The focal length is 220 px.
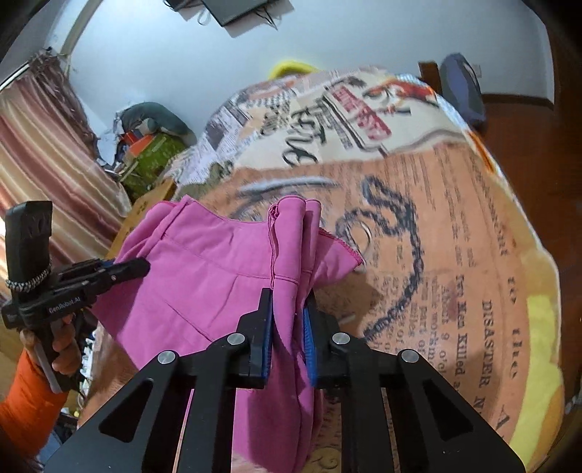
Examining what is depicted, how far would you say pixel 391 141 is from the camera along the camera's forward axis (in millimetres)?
266

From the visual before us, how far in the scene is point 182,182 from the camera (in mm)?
621

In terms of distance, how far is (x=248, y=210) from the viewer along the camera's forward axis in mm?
277

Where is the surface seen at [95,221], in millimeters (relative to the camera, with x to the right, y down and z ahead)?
(-1494, -157, 1308)

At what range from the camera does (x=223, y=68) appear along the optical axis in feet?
3.67

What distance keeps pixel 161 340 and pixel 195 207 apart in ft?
0.41

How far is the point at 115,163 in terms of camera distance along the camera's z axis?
141.1cm

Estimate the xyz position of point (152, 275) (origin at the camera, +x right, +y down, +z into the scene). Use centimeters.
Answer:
(-12.5, 3.3, 18.6)

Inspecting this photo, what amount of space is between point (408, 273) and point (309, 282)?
0.10 m

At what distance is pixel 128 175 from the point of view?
1.39 m

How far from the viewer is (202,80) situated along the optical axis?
1190mm

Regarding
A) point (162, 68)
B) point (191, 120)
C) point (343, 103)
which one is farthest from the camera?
point (191, 120)

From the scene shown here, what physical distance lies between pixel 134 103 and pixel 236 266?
2052 millimetres

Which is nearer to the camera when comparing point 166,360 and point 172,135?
point 166,360

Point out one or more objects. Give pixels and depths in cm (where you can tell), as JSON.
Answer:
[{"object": "striped curtain", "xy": [43, 153]}, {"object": "pink pants", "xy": [203, 270], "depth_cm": 17.4}]

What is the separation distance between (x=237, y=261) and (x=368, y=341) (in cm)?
11.6

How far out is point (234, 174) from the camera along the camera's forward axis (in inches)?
13.47

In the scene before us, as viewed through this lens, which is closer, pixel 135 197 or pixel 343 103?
pixel 343 103
